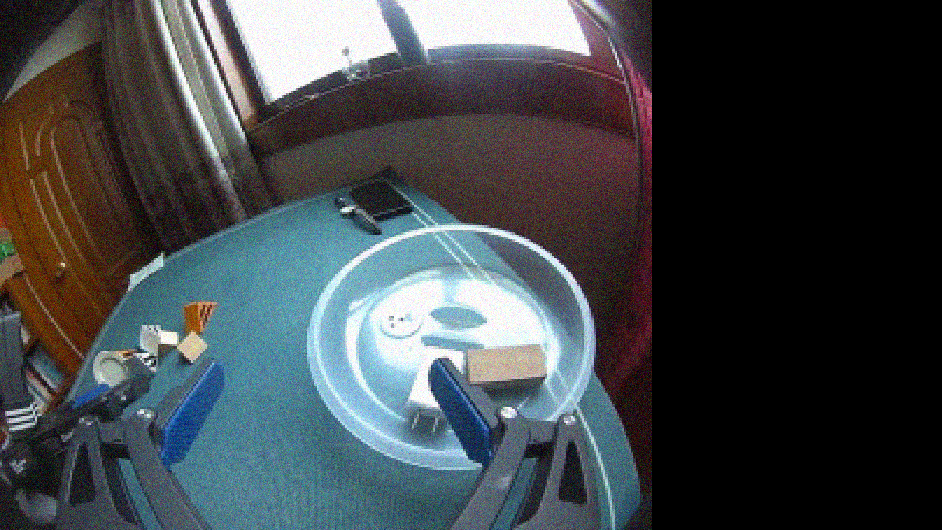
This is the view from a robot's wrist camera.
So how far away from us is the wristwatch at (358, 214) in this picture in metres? 0.364 m
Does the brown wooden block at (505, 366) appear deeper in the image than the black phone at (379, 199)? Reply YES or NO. NO
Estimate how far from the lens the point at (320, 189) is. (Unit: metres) 0.683 m
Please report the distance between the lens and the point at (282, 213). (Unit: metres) 0.527 m
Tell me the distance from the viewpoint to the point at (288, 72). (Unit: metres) 0.563 m
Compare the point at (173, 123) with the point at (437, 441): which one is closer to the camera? the point at (437, 441)
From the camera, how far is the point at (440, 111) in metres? 0.364 m
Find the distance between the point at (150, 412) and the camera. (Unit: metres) 0.063 m
